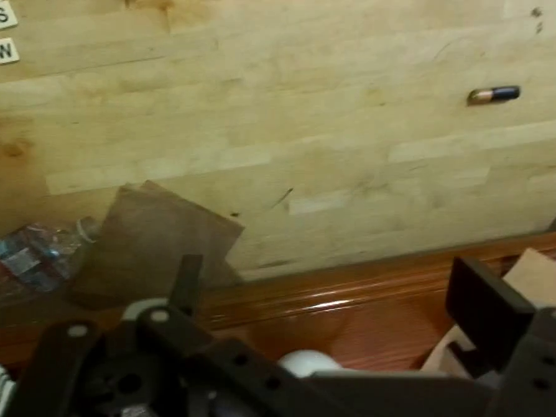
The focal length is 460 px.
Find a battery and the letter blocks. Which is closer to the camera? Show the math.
Battery: at (495, 94), depth ≈ 48.6 cm
Letter blocks: at (4, 51), depth ≈ 39.4 cm
Comparison: 39.4 < 48.6
Closer: letter blocks
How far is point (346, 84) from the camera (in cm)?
46.1
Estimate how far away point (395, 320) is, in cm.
47.4
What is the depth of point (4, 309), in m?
0.516
